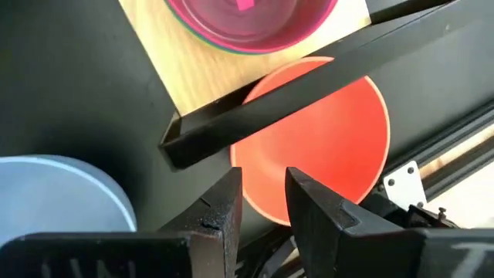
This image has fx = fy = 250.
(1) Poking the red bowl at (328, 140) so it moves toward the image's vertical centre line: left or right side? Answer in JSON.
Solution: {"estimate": "right"}
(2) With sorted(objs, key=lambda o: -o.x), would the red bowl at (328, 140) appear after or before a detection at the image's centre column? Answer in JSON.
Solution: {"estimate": "before"}
